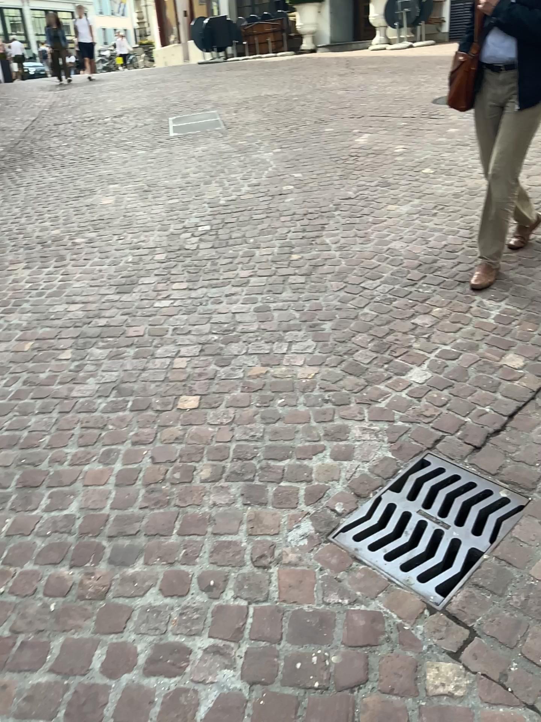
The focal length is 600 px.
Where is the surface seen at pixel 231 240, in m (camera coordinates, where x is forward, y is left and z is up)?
(4.11, 0.26, 0.78)

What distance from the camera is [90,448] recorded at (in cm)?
230

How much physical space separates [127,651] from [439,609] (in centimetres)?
81

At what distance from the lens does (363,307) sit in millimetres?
3051

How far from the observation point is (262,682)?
4.61 feet

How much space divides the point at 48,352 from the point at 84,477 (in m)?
1.07

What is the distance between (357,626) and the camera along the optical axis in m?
1.52

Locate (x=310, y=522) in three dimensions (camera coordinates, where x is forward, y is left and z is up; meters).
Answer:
(1.87, -0.13, -0.53)

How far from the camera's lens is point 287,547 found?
1.78 meters

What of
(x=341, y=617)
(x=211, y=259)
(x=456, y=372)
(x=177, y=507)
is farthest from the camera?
(x=211, y=259)

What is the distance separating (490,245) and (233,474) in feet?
6.07

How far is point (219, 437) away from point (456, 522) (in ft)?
2.94

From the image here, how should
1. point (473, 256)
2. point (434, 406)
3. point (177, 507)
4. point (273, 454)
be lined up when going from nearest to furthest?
1. point (177, 507)
2. point (273, 454)
3. point (434, 406)
4. point (473, 256)

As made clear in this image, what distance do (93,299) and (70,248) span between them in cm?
104

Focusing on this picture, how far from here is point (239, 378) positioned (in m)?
2.61

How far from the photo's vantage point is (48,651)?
1.54 m

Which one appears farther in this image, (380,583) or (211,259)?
(211,259)

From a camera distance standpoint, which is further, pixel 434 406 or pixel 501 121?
pixel 501 121

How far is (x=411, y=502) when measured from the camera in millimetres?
1928

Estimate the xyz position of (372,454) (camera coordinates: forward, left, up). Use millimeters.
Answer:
(2129, -365, -358)

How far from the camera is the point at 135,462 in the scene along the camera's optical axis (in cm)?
219

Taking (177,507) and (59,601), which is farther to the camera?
(177,507)

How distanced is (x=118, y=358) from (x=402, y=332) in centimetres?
136
